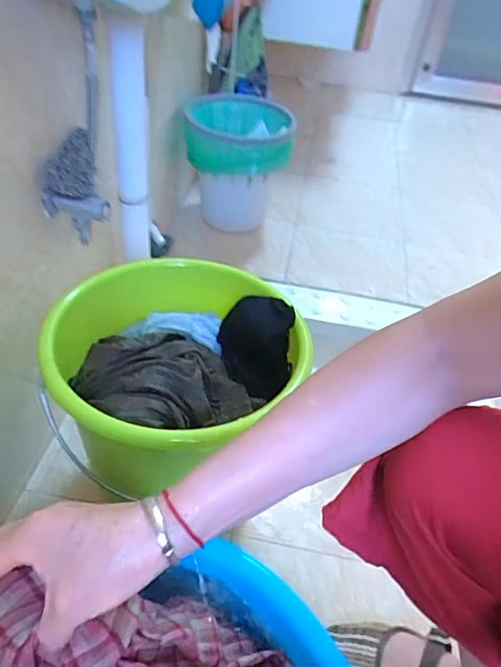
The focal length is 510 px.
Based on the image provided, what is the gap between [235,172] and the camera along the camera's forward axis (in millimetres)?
1147

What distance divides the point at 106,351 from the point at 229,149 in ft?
2.329

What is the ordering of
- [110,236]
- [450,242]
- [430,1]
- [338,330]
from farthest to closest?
[430,1]
[450,242]
[338,330]
[110,236]

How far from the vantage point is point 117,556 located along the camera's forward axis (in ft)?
0.963

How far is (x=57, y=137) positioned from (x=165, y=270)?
8.70 inches

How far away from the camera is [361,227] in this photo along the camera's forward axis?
137.4cm

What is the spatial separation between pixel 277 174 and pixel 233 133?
146mm

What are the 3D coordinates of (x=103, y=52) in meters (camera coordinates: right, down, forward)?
(-0.205, -0.391, 0.708)

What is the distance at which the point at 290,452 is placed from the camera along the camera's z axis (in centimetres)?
32.4

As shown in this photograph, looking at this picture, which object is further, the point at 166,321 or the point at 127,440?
the point at 166,321

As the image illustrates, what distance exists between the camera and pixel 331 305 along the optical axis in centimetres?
117.5

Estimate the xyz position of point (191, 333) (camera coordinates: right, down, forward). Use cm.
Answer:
(-7.9, -0.1, 68.2)

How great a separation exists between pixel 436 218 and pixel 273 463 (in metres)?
1.360

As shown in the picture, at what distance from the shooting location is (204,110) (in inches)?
46.24

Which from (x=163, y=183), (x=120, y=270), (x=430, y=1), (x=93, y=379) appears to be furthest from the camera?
(x=430, y=1)

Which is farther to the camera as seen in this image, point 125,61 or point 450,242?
point 450,242

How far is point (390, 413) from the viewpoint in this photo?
0.330 m

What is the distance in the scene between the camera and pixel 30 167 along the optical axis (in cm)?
61.6

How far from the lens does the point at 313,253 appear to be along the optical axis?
1289mm

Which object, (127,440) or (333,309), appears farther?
(333,309)

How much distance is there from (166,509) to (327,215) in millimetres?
1184

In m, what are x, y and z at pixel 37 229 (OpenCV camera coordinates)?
(-0.280, -0.137, 0.670)

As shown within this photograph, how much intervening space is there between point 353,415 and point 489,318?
10.3cm
